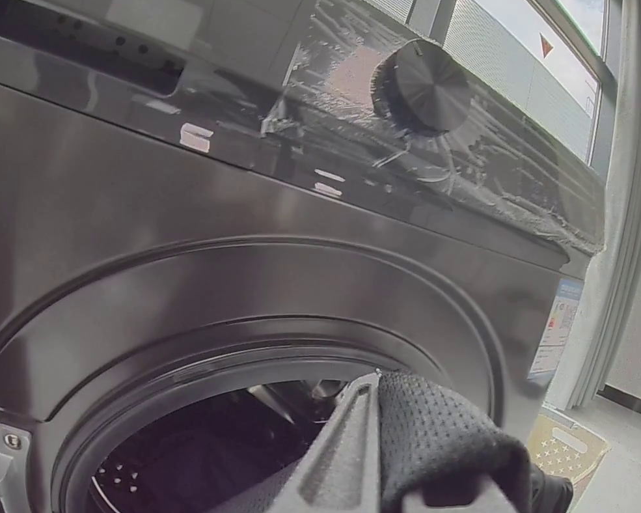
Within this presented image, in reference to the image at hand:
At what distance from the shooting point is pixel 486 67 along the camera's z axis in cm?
110.3

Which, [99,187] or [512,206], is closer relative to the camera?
[99,187]

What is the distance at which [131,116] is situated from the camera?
138 mm

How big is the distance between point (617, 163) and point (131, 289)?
6.941ft

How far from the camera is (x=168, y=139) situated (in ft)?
0.48

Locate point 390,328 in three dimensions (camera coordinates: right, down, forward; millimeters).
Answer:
(47, 51, 232)

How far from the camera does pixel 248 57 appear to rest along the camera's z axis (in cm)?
14.0

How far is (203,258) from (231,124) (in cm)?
6.9

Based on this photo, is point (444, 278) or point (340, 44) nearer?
point (340, 44)

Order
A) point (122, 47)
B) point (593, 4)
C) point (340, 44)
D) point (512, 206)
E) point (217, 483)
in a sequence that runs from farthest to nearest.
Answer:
point (593, 4) > point (217, 483) > point (512, 206) > point (340, 44) > point (122, 47)

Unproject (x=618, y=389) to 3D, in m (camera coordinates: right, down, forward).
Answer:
(1.875, 0.968, 1.644)

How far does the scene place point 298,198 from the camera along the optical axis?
17.5 cm

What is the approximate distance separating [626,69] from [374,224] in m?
2.29

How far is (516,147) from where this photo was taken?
0.22m

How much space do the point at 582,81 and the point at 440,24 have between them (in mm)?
1259

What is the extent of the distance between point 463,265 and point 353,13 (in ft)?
0.59

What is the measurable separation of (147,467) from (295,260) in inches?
15.94

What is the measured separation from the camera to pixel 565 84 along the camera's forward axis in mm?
1331

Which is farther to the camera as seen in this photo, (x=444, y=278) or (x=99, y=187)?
(x=444, y=278)

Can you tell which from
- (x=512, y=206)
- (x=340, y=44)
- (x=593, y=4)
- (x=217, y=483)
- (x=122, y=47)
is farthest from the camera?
(x=593, y=4)

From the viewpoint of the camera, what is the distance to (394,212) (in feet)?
0.64

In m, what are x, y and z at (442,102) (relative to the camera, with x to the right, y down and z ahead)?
(0.069, -0.088, 0.173)

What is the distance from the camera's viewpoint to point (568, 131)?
141.4 centimetres
